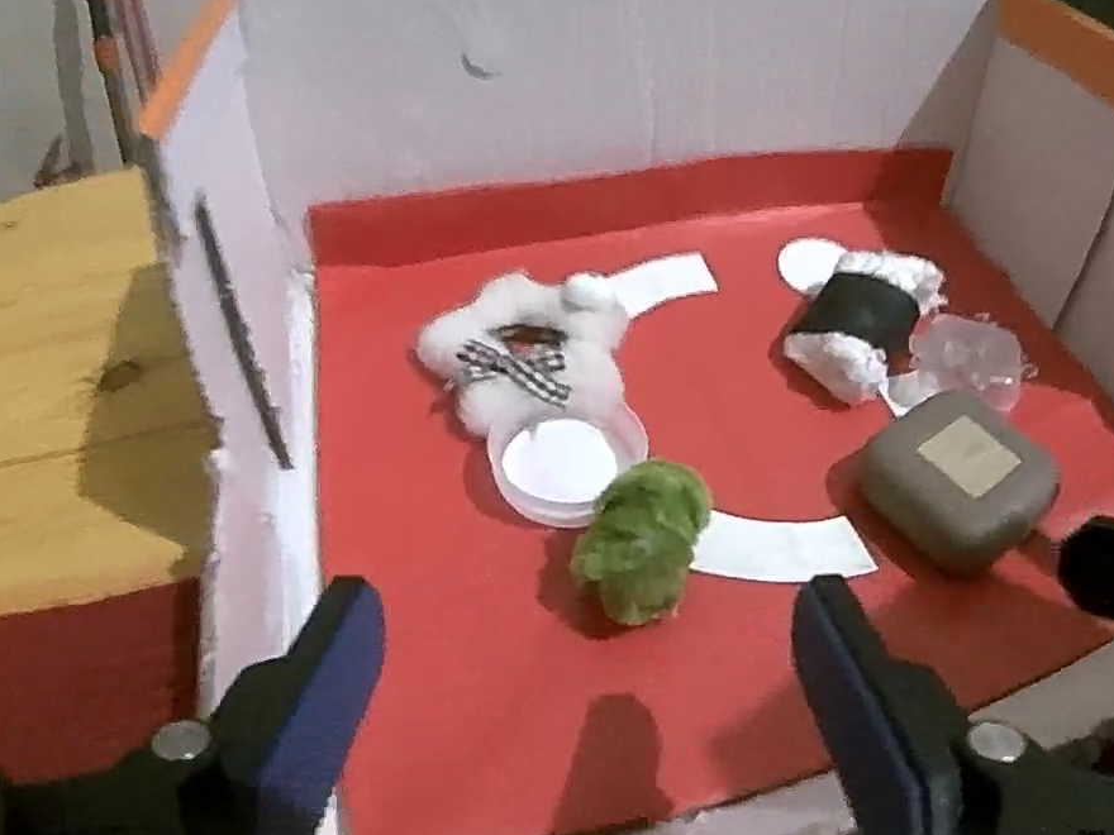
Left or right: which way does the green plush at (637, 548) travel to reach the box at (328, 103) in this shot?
left

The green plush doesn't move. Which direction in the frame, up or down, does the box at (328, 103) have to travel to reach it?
down

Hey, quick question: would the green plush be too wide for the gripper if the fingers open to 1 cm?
yes

